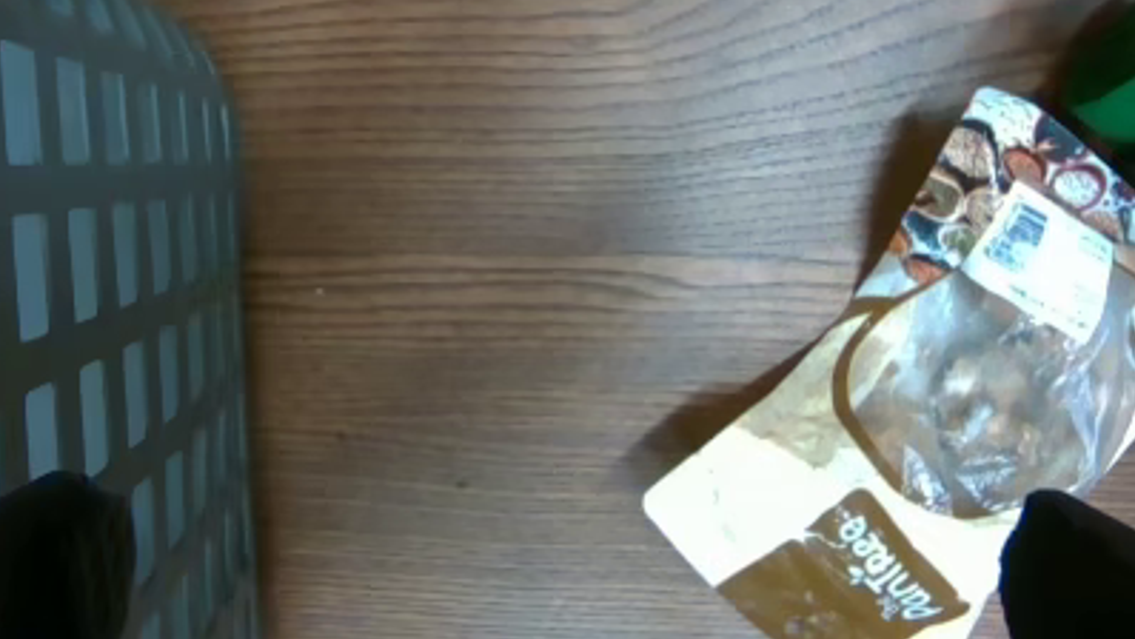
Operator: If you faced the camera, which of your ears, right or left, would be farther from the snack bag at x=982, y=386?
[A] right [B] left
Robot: A
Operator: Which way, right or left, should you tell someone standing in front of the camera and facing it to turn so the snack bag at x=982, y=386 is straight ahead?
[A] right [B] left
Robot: B
